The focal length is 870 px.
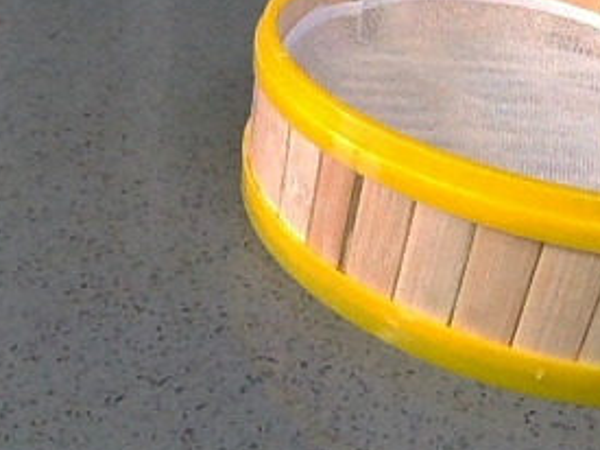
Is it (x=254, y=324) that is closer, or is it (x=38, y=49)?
(x=254, y=324)

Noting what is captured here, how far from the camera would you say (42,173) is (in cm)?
33.3

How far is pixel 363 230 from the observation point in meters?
0.265

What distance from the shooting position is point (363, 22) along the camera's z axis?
15.37 inches

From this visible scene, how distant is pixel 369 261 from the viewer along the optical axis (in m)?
0.268

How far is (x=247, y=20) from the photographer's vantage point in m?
0.496

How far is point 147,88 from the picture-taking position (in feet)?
1.335

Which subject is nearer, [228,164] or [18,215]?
[18,215]

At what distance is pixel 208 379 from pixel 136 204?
9.5cm

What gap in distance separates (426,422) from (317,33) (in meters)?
0.181

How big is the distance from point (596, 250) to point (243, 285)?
109 mm

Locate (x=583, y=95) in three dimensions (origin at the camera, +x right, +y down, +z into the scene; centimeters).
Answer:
(11.6, -5.4, 38.0)

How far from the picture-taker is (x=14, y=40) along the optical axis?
1.440 ft

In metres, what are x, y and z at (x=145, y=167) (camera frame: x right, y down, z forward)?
(-0.062, -0.023, 0.346)

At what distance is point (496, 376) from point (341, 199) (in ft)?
0.221

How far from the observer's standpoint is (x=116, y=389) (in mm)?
242

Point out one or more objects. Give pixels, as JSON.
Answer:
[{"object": "basket", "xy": [568, 171]}]

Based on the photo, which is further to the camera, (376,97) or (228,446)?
(376,97)
